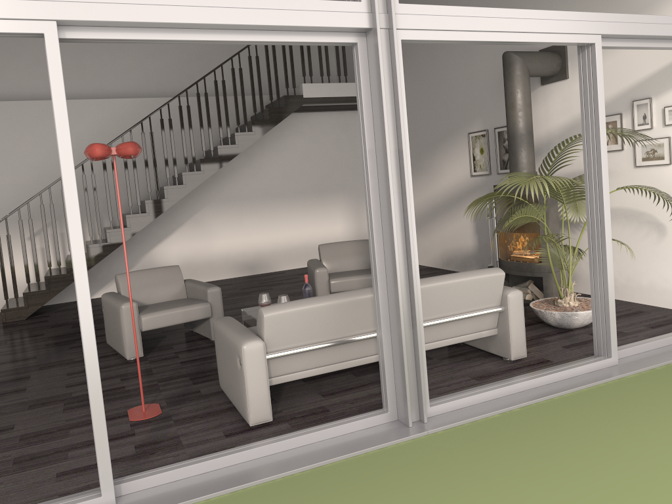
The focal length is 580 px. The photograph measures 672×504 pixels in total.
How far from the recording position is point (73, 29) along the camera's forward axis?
2621 millimetres

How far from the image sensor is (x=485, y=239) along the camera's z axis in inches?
303

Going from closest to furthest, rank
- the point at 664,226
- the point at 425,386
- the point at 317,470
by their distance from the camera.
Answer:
the point at 317,470 → the point at 425,386 → the point at 664,226

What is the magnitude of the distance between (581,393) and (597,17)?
2386 mm

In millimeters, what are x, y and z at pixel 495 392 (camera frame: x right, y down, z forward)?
(974, 995, 3545)

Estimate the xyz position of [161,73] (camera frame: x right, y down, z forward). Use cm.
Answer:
(-304, -270, 1010)

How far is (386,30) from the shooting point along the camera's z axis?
316 cm

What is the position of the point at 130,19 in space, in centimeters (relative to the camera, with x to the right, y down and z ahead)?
(-93, -95, 263)

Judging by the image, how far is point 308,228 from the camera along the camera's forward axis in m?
10.2

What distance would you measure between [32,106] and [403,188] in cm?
727

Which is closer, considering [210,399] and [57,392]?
[210,399]

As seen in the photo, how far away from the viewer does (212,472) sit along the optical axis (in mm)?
2926

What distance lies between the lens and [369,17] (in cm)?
311

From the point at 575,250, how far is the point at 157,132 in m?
6.60

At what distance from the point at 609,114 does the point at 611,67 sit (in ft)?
1.45

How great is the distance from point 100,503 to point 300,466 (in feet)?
3.07

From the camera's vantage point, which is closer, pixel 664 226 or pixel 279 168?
pixel 664 226

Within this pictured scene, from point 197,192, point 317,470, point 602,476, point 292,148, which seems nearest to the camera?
point 602,476

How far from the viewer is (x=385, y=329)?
10.9 ft

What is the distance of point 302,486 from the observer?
275 centimetres

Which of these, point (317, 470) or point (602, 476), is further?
point (317, 470)

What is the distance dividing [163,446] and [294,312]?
107cm

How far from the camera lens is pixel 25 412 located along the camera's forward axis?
4105 millimetres
